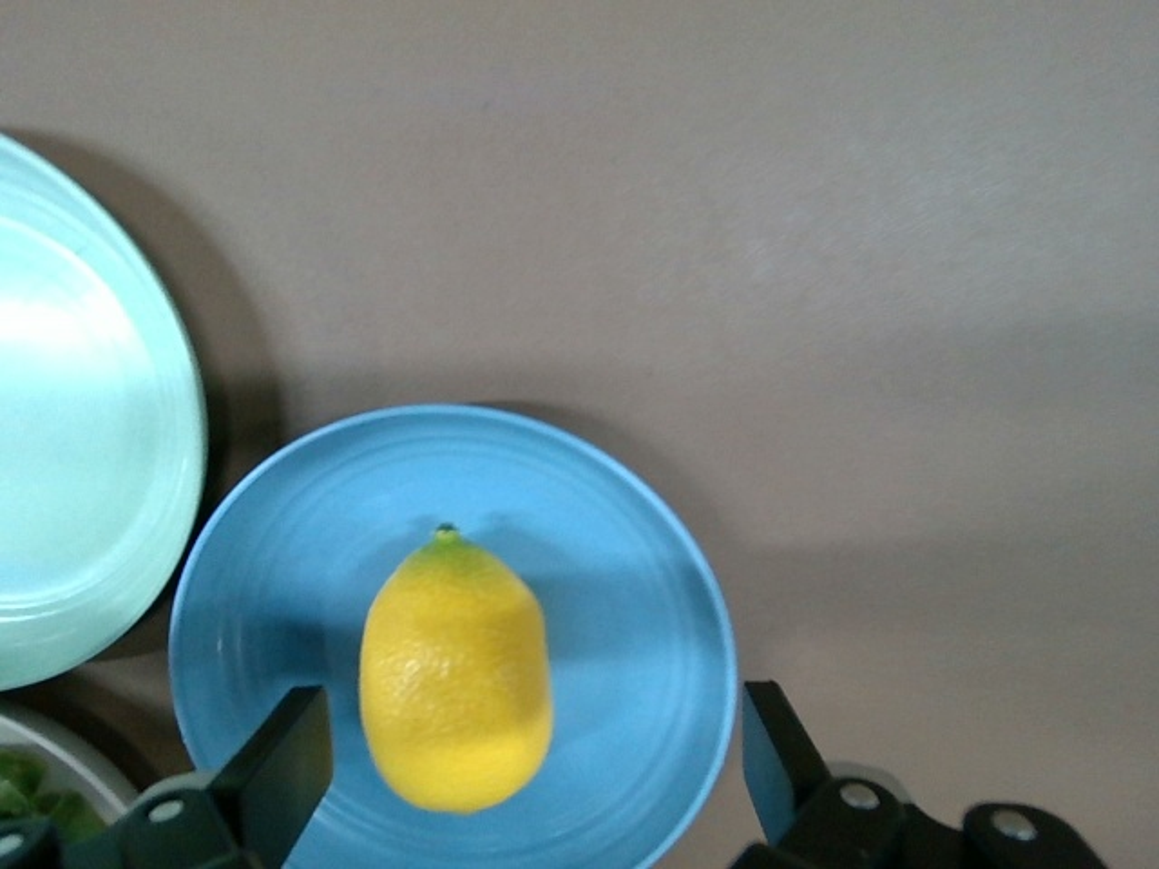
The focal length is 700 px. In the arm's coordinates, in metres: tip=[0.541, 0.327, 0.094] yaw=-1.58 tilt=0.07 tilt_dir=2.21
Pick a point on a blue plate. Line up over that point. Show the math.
Blue plate: pixel (616, 580)
Where the gripper would land: (564, 568)
Gap right in the image ≈ 0.018 m
Gap up in the image ≈ -0.004 m
Image right, in the arm's axes = (cos(yaw), sin(yaw)) = (cos(-1.58), sin(-1.58)) = (-0.009, -1.000)
Image up, in the arm's axes = (-sin(yaw), cos(yaw)) = (1.000, -0.009)
Move = gap right · image right + gap up · image up = 0.018 · (-0.009, -1.000) + (-0.004) · (1.000, -0.009) = (-0.004, -0.018) m
New position = tip + move = (0.541, 0.327) + (-0.004, -0.018) = (0.537, 0.309) m
Length of the move = √((-0.004)² + (-0.018)²) = 0.018 m
Lined up before the move (within 0.02 m)? 0.018 < 0.02, so yes
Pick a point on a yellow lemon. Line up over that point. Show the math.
Yellow lemon: pixel (455, 672)
Where the gripper would land: (564, 568)
Gap right in the image ≈ -0.028 m
Gap up in the image ≈ -0.013 m
Image right, in the arm's axes = (cos(yaw), sin(yaw)) = (cos(-1.58), sin(-1.58)) = (-0.009, -1.000)
Image up, in the arm's axes = (-sin(yaw), cos(yaw)) = (1.000, -0.009)
Move = gap right · image right + gap up · image up = -0.028 · (-0.009, -1.000) + (-0.013) · (1.000, -0.009) = (-0.013, 0.028) m
New position = tip + move = (0.541, 0.327) + (-0.013, 0.028) = (0.528, 0.355) m
Length of the move = √((-0.013)² + 0.028²) = 0.031 m
Lined up before the move (within 0.02 m)? 0.031 ≥ 0.02, so no
